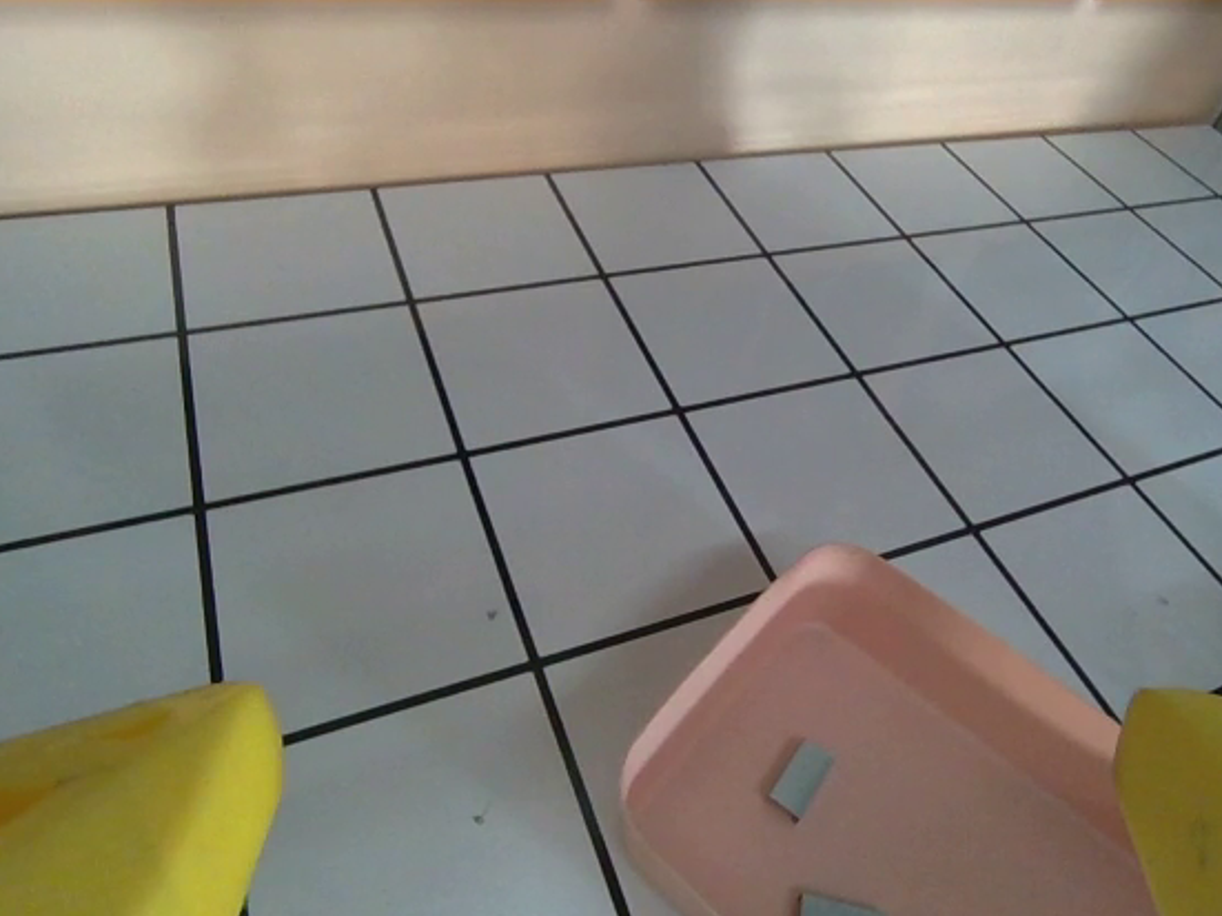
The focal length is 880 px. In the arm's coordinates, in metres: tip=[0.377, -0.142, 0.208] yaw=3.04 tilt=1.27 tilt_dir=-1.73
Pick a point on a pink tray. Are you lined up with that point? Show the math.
Pink tray: at (963, 817)
Spot straight below the gripper: below the picture
Gap right in the picture ≈ 0.129 m
Gap up in the picture ≈ 0.074 m
Picture right, in the arm's axes = (cos(yaw), sin(yaw)) = (cos(3.04), sin(3.04)) = (-0.995, 0.101)
Picture up, in the arm's axes = (-sin(yaw), cos(yaw)) = (-0.101, -0.995)
Move = gap right × picture right + gap up × picture up = 0.129 × (-0.995, 0.101) + 0.074 × (-0.101, -0.995) = (-0.136, -0.061) m
Goal = tip + move = (0.377, -0.142) + (-0.136, -0.061) = (0.241, -0.203) m
Length of the move = √((-0.136)² + (-0.061)²) = 0.149 m
Lined up (within 0.02 m)? 0.149 ≥ 0.02, so no
